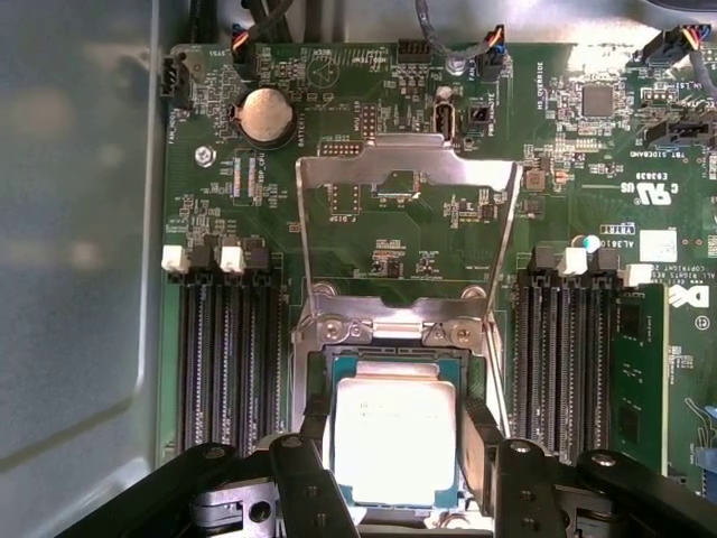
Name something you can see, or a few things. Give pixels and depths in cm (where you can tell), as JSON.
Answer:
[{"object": "cpu cover", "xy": [360, 170]}, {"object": "motherboard", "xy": [257, 192], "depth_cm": 16.7}]

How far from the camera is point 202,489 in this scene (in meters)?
0.091

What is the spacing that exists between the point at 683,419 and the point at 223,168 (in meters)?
0.193

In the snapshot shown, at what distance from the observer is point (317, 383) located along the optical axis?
0.533 ft

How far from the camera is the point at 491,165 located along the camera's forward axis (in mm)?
160

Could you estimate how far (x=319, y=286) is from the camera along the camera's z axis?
0.164m

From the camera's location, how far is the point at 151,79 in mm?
163

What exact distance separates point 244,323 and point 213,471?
2.93 inches

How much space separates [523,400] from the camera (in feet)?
0.521

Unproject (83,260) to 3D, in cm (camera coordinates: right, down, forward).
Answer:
(-8.1, -0.4, 12.9)

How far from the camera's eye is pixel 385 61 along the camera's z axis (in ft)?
0.544

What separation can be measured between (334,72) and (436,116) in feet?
0.143

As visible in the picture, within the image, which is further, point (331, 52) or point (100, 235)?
point (331, 52)

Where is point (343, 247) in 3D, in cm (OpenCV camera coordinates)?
(-0.6, -1.0, 16.5)

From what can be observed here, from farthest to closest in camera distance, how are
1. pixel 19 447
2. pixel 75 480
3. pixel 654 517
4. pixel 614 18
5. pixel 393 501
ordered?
1. pixel 614 18
2. pixel 393 501
3. pixel 75 480
4. pixel 19 447
5. pixel 654 517

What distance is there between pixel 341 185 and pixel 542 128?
0.077 m

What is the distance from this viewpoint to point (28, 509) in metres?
0.110

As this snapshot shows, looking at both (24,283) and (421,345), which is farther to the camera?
(421,345)
